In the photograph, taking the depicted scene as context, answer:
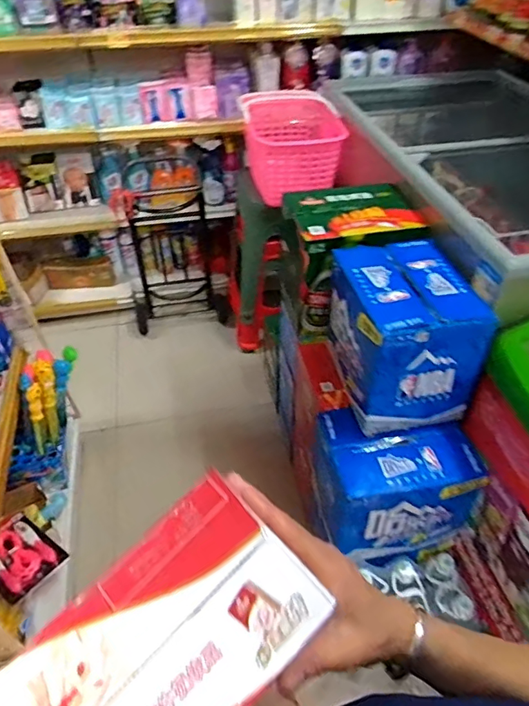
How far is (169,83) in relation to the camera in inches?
73.85

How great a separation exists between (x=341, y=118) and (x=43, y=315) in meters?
1.468

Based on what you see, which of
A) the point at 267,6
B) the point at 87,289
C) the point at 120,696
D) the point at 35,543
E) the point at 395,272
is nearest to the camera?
the point at 120,696

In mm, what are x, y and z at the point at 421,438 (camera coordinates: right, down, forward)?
(334, 182, 1056)

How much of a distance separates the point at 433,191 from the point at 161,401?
1.228 m

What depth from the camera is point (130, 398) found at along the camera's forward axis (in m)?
1.948

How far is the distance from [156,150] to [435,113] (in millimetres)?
1216

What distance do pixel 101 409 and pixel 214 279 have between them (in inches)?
30.56

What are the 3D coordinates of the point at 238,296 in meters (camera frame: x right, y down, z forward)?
(-0.112, -0.242, 2.152)

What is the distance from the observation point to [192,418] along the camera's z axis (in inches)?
73.33

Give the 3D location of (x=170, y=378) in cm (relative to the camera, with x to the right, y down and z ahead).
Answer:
(-37.3, 9.9, 196.6)

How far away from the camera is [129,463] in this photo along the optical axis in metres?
1.798

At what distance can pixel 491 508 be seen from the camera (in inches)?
40.10

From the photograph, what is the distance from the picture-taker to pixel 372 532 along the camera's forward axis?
109.1 centimetres

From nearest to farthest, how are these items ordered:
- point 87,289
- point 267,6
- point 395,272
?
1. point 395,272
2. point 267,6
3. point 87,289

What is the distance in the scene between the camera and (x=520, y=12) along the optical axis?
1445 mm

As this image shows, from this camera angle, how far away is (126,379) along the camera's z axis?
203.7 centimetres

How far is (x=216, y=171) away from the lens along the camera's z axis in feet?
6.778

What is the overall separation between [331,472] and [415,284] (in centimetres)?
44.5

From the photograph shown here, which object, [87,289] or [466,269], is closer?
[466,269]

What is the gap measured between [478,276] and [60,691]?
3.079 ft

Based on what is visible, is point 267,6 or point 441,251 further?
point 267,6

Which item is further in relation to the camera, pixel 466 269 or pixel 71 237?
pixel 71 237
